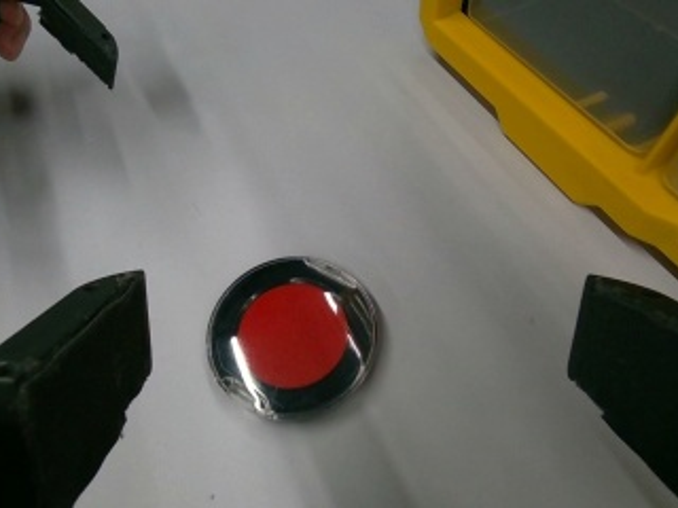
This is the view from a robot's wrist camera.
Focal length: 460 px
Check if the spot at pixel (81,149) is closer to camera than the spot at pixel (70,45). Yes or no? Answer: no
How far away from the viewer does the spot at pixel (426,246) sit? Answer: 19.1 cm
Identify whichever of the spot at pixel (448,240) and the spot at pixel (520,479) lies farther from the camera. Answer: the spot at pixel (448,240)
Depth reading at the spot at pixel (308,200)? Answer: 20.7 cm
